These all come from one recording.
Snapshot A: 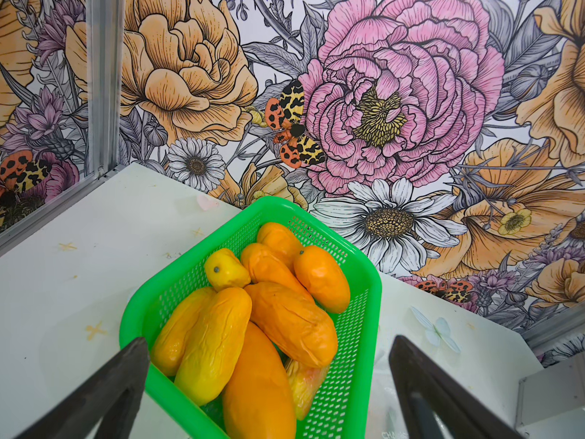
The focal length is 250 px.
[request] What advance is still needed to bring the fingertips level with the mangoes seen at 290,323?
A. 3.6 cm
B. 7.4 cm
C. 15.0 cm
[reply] C
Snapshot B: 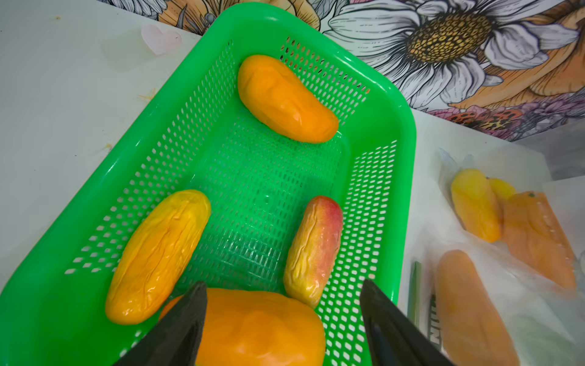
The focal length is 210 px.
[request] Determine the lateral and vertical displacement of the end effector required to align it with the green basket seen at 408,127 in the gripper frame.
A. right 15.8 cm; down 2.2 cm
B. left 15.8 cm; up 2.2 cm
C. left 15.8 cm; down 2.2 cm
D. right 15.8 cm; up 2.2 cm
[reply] D
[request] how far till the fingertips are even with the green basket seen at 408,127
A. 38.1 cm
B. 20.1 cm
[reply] B
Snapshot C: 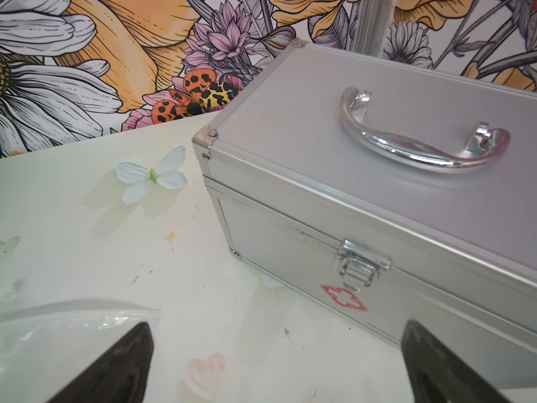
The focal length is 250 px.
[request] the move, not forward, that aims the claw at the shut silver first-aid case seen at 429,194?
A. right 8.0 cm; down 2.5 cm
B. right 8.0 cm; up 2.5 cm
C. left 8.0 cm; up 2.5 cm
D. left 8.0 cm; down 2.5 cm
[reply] B
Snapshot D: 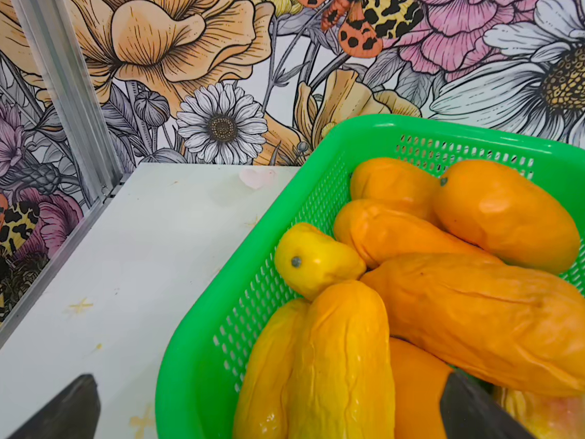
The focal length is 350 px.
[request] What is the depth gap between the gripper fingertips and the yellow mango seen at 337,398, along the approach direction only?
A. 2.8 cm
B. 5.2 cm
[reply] B
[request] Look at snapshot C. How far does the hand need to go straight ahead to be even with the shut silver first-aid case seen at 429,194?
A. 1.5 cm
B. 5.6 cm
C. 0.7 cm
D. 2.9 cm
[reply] B
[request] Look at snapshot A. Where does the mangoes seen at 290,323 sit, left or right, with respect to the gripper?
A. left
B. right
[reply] B
